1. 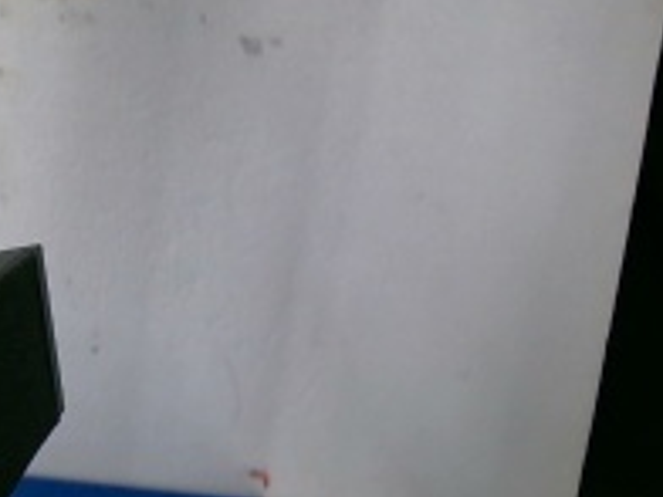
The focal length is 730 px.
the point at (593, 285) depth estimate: 31 centimeters.
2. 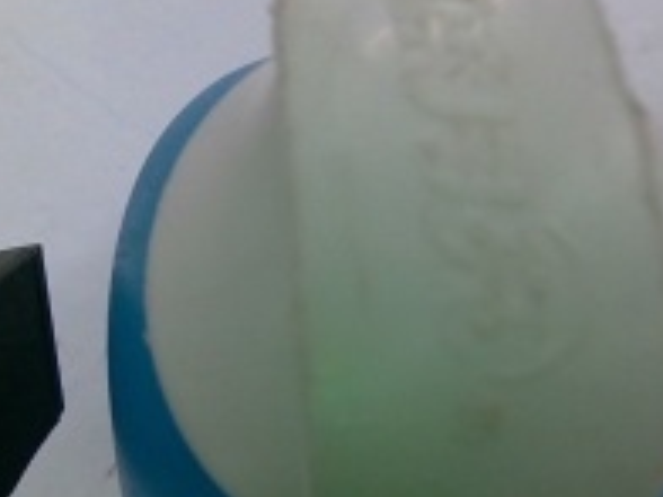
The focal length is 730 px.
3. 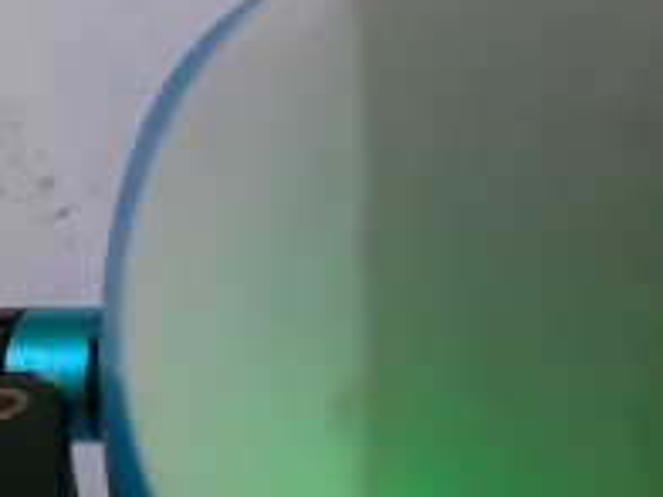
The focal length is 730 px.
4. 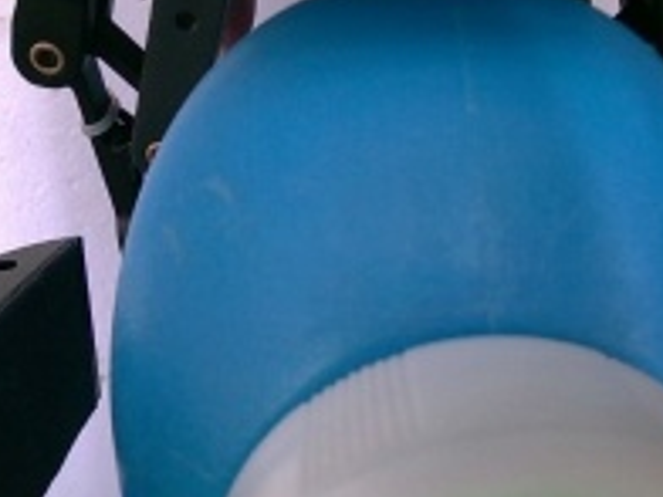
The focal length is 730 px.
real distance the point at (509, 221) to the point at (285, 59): 3 centimeters.
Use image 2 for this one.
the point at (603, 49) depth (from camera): 26 centimeters.
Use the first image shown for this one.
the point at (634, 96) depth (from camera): 30 centimeters.
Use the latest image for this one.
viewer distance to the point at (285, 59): 7 centimeters.
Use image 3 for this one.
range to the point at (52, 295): 22 centimeters.
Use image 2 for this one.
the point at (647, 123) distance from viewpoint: 25 centimeters.
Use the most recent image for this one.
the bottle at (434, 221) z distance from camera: 7 centimeters.
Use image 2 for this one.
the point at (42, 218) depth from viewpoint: 24 centimeters.
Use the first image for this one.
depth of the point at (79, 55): 29 centimeters.
